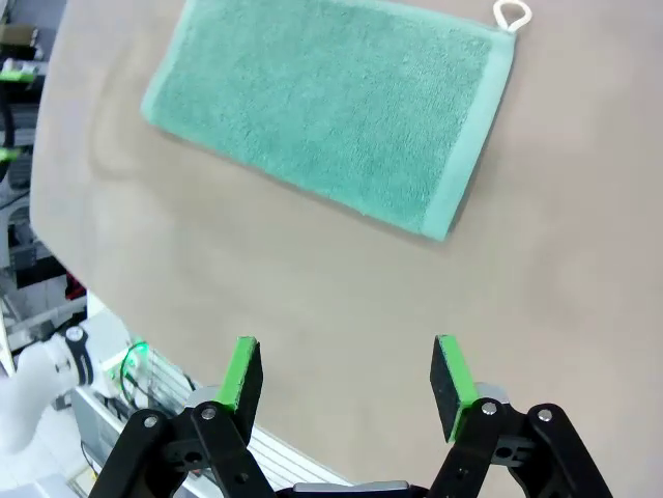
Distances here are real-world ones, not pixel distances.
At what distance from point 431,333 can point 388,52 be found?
23.4 centimetres

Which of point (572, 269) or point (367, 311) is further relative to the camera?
point (367, 311)

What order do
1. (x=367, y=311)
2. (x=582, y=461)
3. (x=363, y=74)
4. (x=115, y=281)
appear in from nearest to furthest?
(x=582, y=461)
(x=363, y=74)
(x=367, y=311)
(x=115, y=281)

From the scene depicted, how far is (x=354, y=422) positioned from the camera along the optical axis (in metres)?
0.353

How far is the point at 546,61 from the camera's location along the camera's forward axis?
8.76 inches

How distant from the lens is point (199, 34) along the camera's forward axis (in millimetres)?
341

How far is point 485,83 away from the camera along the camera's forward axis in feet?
0.805

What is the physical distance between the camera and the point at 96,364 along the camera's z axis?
622 mm

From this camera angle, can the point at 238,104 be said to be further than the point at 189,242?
No

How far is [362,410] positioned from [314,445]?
8.5cm

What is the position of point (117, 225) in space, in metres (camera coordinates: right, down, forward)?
(-0.292, -0.043, 0.451)

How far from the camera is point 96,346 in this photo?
24.82 inches

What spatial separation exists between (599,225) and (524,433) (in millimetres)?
215

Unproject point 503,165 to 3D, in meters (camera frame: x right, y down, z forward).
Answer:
(0.127, -0.068, 0.254)

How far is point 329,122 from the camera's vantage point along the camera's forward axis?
0.302 meters

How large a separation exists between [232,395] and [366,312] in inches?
8.78

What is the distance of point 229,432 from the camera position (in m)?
0.091

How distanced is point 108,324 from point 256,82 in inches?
23.89

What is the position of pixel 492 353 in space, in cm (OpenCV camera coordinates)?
(13.2, 7.9, 28.4)

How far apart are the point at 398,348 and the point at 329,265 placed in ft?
0.309

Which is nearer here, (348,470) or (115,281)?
(348,470)

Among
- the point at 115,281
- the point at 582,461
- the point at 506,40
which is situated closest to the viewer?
the point at 582,461

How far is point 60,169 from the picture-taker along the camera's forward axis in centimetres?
50.5
